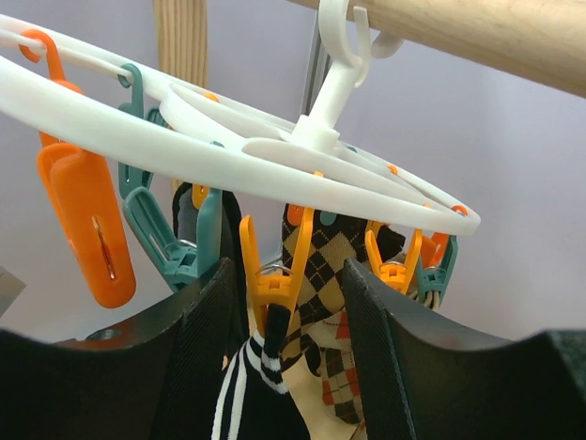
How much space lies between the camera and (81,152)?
4.23 inches

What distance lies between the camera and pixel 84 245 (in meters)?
0.119

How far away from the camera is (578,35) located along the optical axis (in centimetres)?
11.3

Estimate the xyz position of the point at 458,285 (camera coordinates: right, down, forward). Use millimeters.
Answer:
(263, 103, 575)

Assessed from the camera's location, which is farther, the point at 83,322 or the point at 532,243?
the point at 83,322

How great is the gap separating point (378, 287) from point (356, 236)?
232 mm

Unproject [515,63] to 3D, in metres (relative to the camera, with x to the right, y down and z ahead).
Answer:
(0.082, -0.058, 0.134)

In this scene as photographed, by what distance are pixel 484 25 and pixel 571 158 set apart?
376mm

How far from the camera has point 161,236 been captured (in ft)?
0.464

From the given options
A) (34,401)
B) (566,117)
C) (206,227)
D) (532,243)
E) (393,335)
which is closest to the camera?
(34,401)

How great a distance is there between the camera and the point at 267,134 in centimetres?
19.9

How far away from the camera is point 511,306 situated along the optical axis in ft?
1.712

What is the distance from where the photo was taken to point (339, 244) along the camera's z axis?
350 millimetres

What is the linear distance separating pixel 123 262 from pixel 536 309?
551 millimetres

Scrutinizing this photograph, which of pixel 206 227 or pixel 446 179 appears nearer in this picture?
pixel 206 227

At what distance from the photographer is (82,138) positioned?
0.098 meters

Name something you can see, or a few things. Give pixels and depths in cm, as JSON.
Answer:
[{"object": "striped sock", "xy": [256, 391], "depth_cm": 15.8}, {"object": "orange clip", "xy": [274, 289], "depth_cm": 14.8}]

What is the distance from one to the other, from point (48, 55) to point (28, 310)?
513mm
